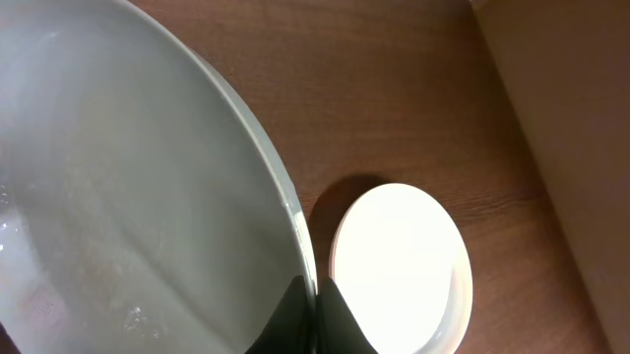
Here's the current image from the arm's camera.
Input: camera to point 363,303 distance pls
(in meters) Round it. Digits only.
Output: 0.31
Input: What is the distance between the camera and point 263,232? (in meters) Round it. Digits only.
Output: 0.11
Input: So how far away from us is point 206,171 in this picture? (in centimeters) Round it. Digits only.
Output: 11
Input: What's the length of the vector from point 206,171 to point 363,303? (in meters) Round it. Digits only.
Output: 0.26
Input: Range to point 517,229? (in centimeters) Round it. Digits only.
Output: 48
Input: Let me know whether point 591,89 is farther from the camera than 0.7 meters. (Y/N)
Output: N
